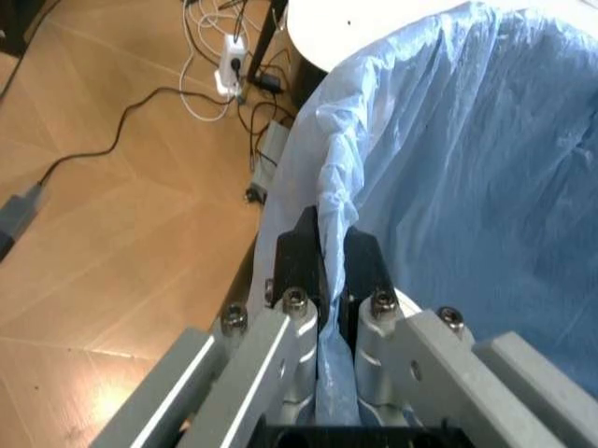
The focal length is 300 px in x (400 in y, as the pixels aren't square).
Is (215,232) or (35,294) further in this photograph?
(215,232)

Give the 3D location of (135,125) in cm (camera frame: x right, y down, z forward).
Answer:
(-52.8, -24.6, 98.2)

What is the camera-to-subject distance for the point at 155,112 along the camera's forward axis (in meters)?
1.03

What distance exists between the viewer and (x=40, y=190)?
793 mm

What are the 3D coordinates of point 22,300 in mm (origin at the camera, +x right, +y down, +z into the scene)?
(-645, 131, 703)

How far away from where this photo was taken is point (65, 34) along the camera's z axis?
1.01 metres

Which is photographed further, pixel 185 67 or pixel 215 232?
pixel 185 67

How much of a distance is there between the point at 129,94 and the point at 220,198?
1.343 feet

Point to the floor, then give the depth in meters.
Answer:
(112, 215), 0.850 meters

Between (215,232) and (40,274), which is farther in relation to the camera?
(215,232)

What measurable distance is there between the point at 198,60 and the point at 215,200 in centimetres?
48.9

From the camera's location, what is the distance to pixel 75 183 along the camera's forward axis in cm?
84.3

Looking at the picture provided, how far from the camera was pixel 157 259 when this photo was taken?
852mm

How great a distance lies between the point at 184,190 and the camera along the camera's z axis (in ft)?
3.16

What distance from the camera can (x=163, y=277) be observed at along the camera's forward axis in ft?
2.76

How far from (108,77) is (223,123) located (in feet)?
1.28

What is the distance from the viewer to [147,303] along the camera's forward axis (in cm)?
80.1

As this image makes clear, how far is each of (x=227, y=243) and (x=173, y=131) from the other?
1.173ft
